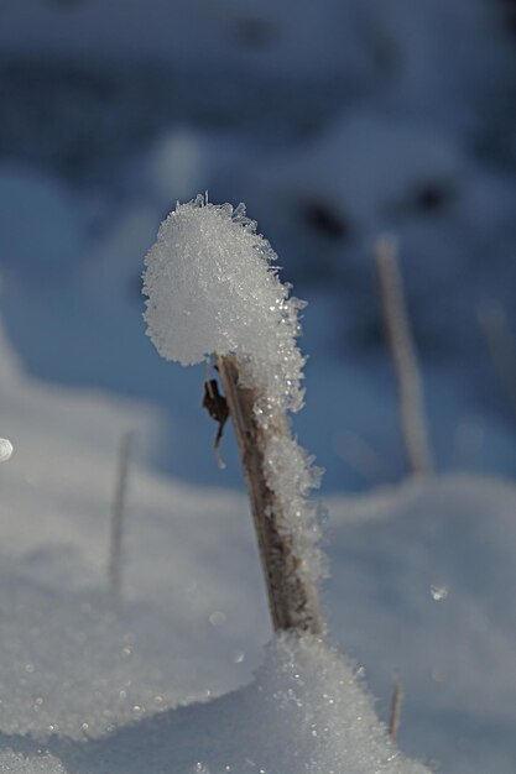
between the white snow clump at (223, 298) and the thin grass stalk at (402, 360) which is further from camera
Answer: That's the thin grass stalk.
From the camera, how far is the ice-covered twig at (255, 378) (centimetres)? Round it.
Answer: The depth is 16 centimetres.
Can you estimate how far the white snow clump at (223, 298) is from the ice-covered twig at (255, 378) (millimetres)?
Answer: My estimate is 10 millimetres.
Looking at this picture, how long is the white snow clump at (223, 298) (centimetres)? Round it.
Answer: I make the white snow clump at (223, 298) about 2 centimetres.
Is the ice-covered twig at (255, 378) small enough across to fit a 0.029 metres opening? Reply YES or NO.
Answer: YES
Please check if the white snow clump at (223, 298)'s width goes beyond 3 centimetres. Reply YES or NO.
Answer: NO
